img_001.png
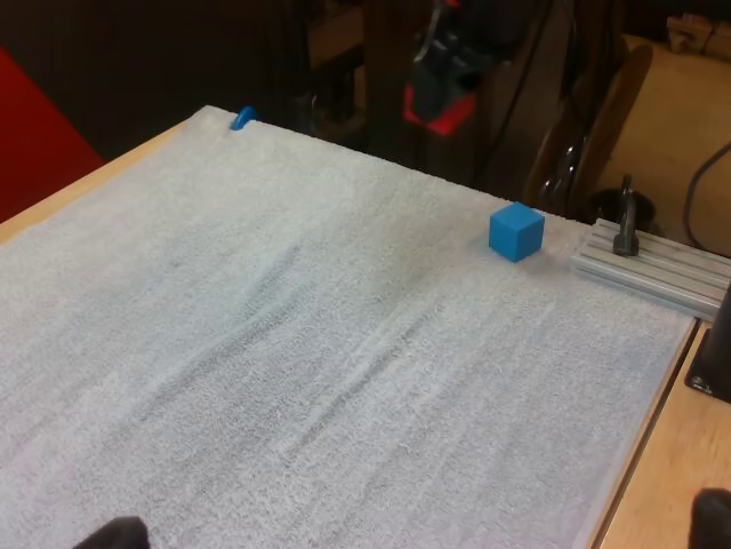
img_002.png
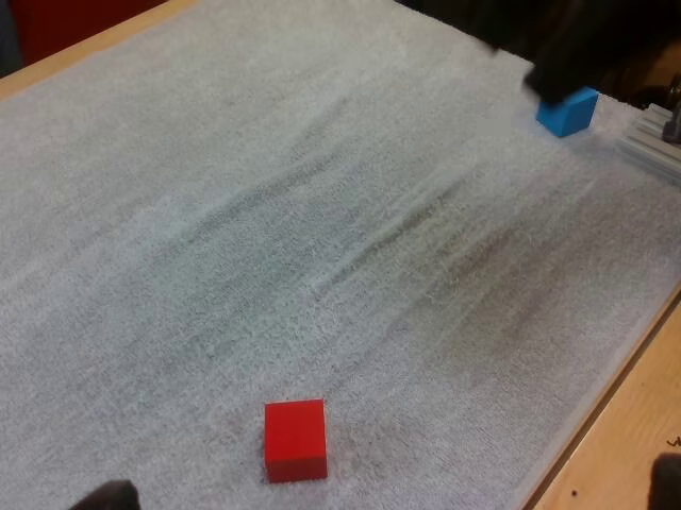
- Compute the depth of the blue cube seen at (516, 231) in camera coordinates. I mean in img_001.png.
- 69.2 cm.
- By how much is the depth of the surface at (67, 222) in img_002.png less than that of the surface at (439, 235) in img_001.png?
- 17.2 cm.
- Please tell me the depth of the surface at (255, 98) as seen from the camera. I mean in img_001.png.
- 147.1 cm.
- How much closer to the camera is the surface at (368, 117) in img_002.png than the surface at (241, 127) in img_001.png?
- 27.7 cm.
